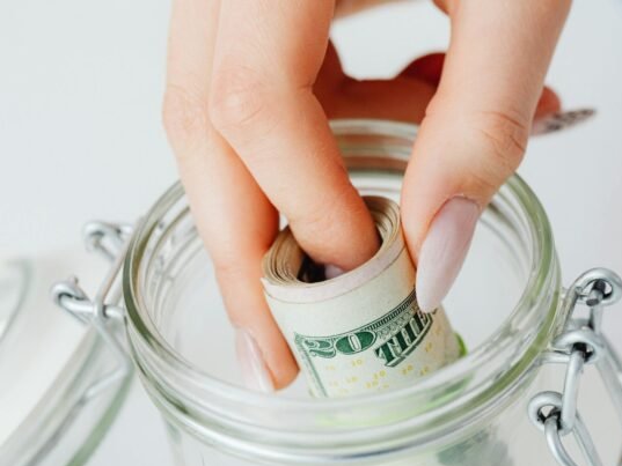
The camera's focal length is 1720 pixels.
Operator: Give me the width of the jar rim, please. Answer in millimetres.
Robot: 88 millimetres
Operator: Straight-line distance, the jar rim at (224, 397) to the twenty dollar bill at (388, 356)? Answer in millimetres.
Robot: 36 millimetres
